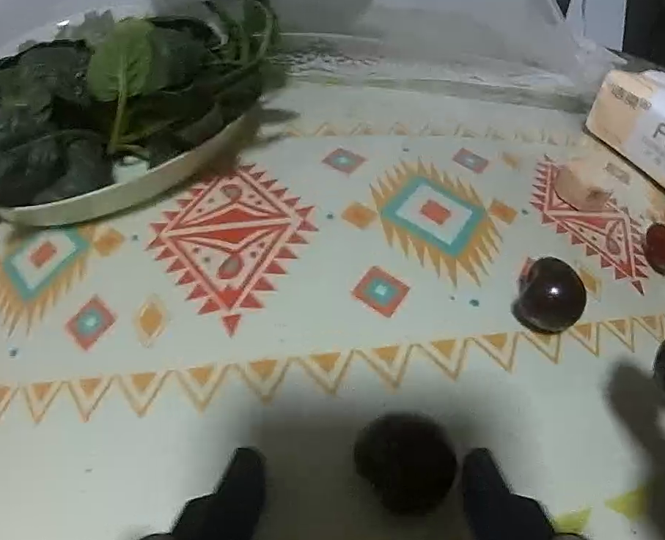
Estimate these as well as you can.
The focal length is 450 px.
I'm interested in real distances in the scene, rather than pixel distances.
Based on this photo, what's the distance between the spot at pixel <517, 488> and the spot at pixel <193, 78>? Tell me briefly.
Approximately 0.208 m.
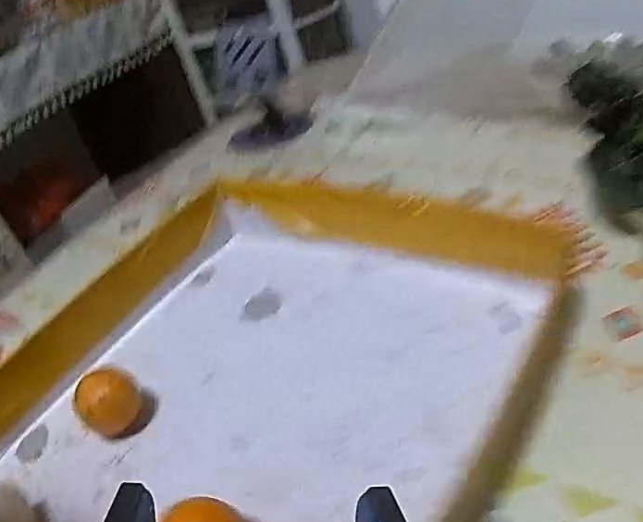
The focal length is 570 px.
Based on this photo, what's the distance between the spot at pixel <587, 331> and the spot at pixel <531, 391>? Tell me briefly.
Approximately 0.064 m.
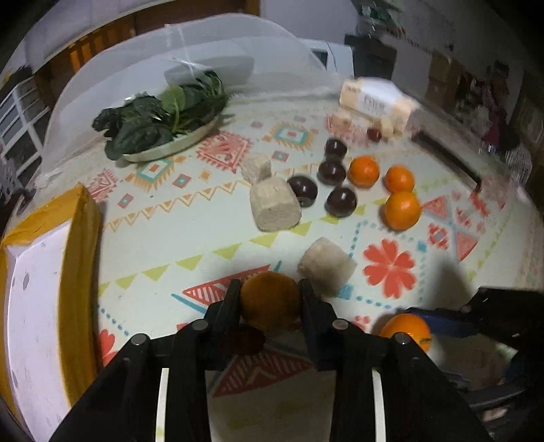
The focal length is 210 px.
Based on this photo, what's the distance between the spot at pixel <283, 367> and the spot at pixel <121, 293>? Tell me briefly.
Approximately 0.135 m.
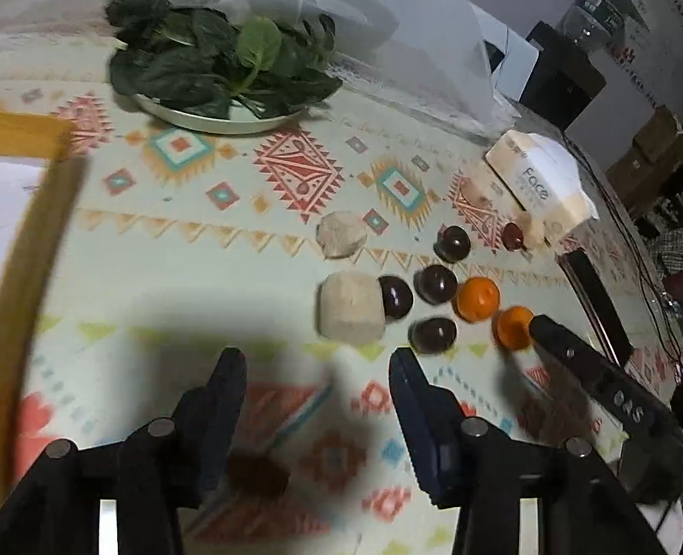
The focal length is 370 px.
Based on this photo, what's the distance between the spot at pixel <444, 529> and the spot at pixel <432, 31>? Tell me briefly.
Approximately 0.484 m.
